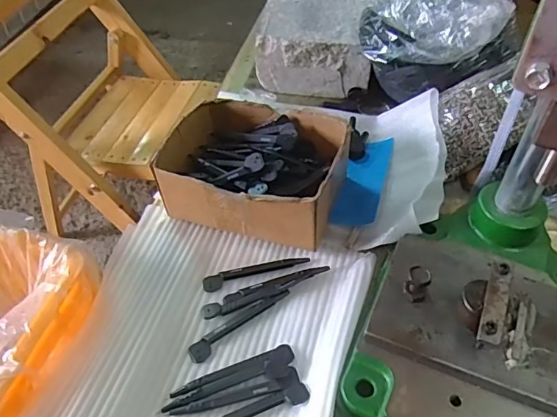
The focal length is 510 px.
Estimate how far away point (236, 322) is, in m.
0.426
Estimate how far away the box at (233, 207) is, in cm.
50.0
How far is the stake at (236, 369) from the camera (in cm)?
39.6
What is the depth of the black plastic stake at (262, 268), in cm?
46.6
